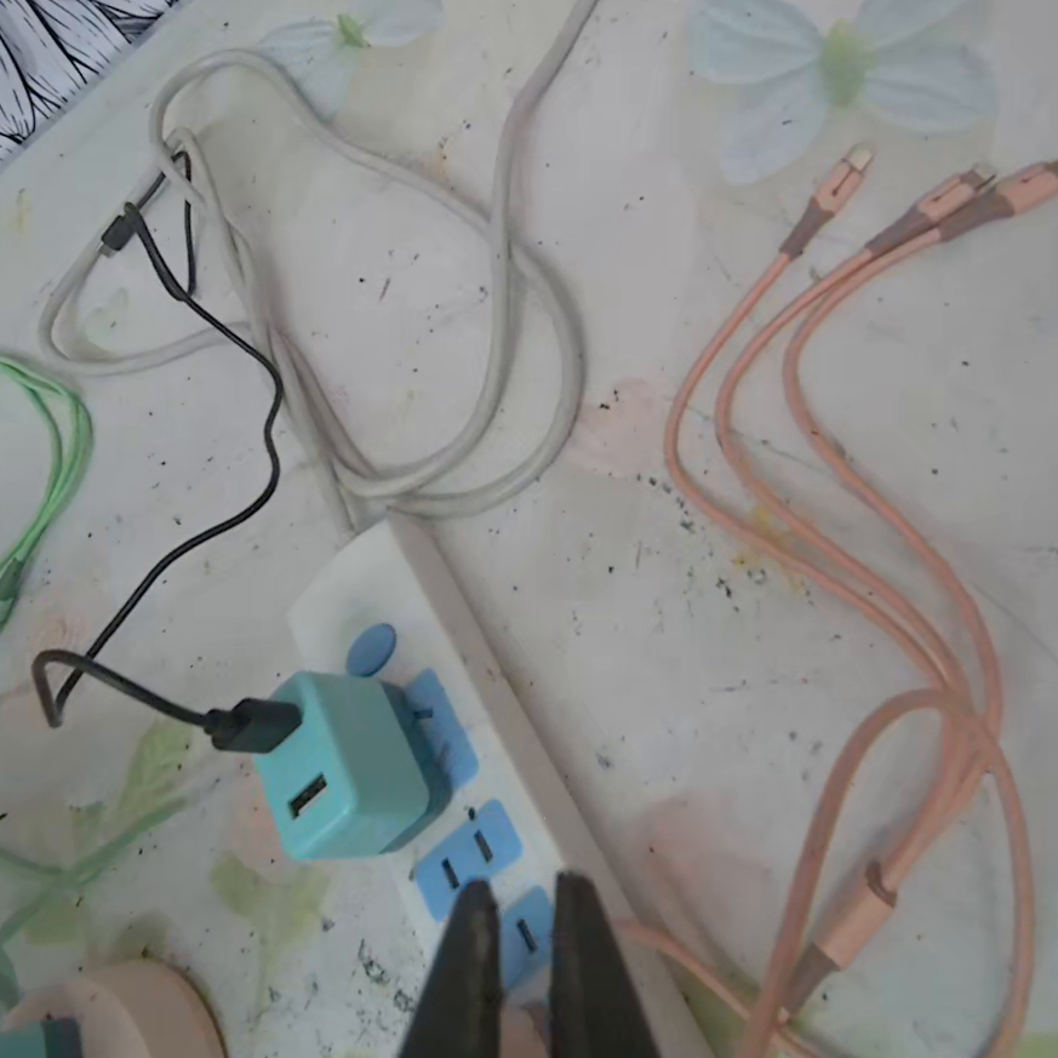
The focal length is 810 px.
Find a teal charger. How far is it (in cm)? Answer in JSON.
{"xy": [354, 785], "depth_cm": 20.2}
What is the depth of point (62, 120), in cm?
51.2
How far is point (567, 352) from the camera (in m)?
0.29
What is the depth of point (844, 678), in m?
0.22
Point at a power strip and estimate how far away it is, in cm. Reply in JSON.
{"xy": [378, 618], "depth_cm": 26.5}
